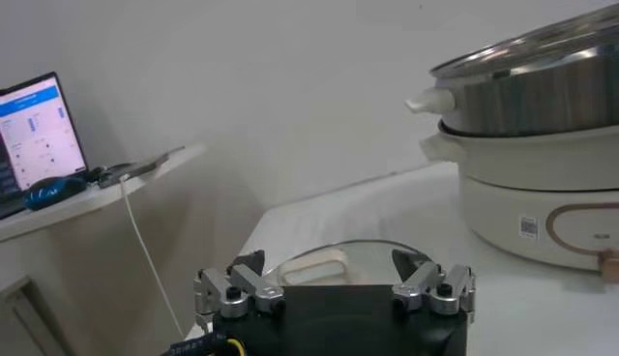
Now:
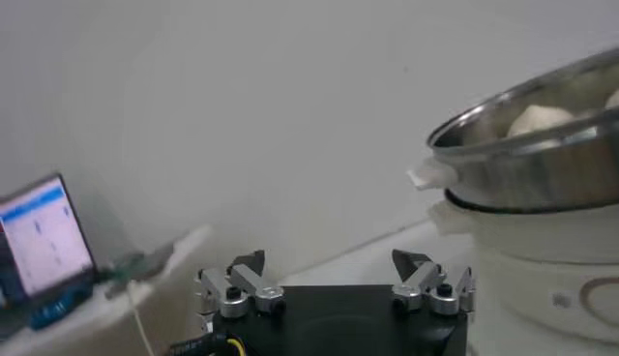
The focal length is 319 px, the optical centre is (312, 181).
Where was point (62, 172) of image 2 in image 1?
[58, 74]
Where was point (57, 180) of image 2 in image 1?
[53, 80]
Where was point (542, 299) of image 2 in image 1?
[511, 226]
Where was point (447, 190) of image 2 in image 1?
[442, 122]
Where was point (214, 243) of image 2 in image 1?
[207, 165]
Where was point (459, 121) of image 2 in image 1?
[468, 60]
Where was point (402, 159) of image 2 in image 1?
[404, 103]
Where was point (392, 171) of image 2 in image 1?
[391, 115]
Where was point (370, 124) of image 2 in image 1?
[378, 63]
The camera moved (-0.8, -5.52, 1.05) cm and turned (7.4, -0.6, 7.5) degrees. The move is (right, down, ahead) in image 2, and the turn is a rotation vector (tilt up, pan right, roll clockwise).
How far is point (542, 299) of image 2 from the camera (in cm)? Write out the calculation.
Same point in image 1: (511, 226)
Lens distortion: small
Corrected for the turn = (511, 226) rotated by (-7.4, 0.6, -7.5) degrees = (527, 242)
Parallax in y = 242 - 299 = -57 px
Pixels from centre = 242 - 181 = 61 px
Depth = (focal length × move down - pixels from centre × move ahead) / parallax = (319 × (-5.52) - 61 × 1.05) / (-57) = (-1760.88 - 64.05) / (-57) = -1824.93 / (-57) = 32.0 cm
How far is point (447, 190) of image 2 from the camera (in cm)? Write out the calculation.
Same point in image 1: (442, 122)
Lens distortion: small
Corrected for the turn = (442, 122) rotated by (-7.4, 0.6, -7.5) degrees = (437, 147)
Parallax in y = 147 - 190 = -43 px
Pixels from centre = 147 - 181 = -34 px
Depth = (focal length × move down - pixels from centre × move ahead) / parallax = (319 × (-5.52) - (-34) × 1.05) / (-43) = (-1760.88 - (-35.7)) / (-43) = -1725.18 / (-43) = 40.1 cm
